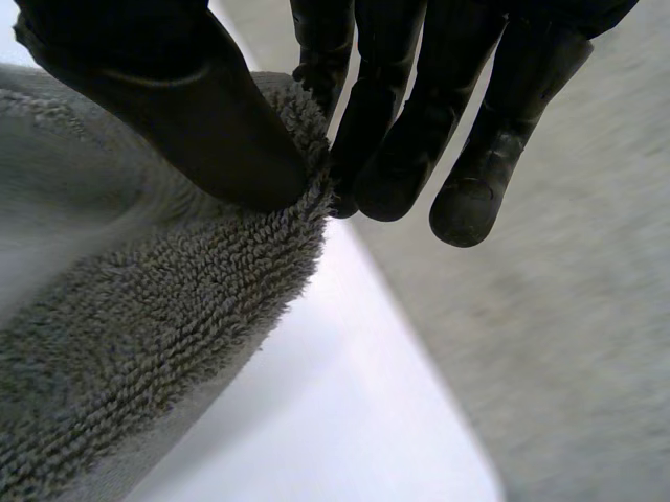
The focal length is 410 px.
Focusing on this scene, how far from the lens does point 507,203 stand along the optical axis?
53.5 centimetres

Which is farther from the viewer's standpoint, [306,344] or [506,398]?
[506,398]

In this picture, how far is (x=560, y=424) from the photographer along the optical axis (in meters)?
0.534

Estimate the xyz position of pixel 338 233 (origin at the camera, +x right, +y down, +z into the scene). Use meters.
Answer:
(0.011, -0.021, 0.622)

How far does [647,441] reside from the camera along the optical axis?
19.18 inches

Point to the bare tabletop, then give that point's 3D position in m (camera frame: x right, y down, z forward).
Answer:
(335,418), at (0.004, 0.169, 0.406)

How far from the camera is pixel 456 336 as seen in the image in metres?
0.594

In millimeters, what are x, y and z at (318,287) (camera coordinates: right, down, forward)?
(-15, 49, 508)

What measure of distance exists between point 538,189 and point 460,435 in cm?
34.7

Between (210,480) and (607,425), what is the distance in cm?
48.4

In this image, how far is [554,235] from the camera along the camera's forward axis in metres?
0.512

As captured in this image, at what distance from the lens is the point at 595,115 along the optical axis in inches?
18.56

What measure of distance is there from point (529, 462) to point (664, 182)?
396 millimetres

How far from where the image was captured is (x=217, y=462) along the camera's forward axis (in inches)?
11.74

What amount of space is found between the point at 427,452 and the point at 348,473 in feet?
0.499

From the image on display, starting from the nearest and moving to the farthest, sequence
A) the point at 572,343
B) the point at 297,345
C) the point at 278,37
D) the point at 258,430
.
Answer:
the point at 258,430, the point at 297,345, the point at 572,343, the point at 278,37

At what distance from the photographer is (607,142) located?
1.539 ft
